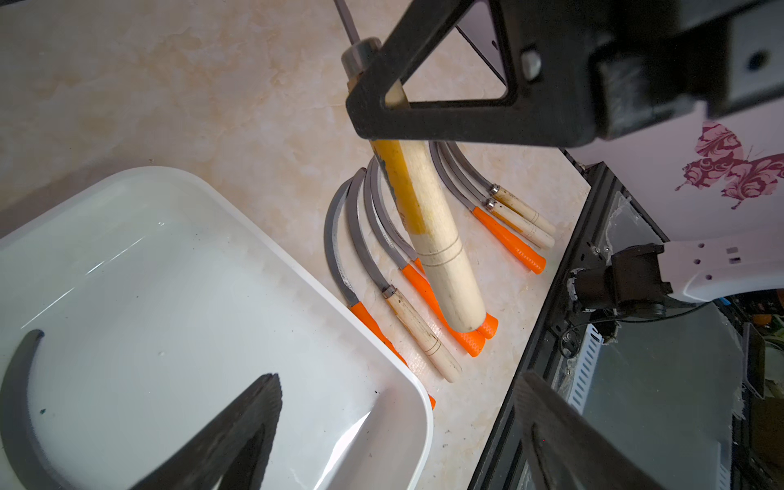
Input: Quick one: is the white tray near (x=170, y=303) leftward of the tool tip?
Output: yes
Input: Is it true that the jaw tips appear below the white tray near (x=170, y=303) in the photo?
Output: Yes.
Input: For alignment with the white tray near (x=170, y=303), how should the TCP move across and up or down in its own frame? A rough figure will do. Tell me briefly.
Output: Shift 21 cm left and 9 cm down.
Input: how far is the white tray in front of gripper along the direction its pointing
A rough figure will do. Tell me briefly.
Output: Approx. 14 cm.
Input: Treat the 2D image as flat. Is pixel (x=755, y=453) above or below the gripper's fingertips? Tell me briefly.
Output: In the 2D image, pixel (x=755, y=453) is below the gripper's fingertips.
